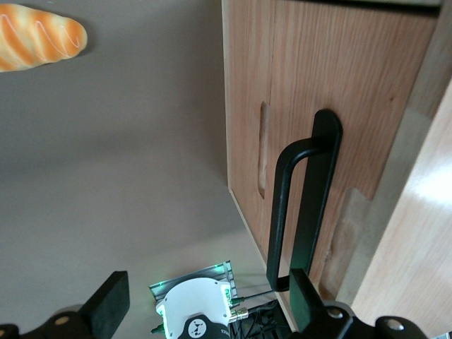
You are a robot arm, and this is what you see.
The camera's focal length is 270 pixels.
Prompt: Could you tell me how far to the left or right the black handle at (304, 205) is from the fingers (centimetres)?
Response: Right: 7.6 centimeters

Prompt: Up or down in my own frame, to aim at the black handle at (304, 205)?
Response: Up

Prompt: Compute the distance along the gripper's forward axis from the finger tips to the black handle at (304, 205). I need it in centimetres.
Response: 6.6 centimeters

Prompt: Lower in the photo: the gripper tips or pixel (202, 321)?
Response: Pixel (202, 321)

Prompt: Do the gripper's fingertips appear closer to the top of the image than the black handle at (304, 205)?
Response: No

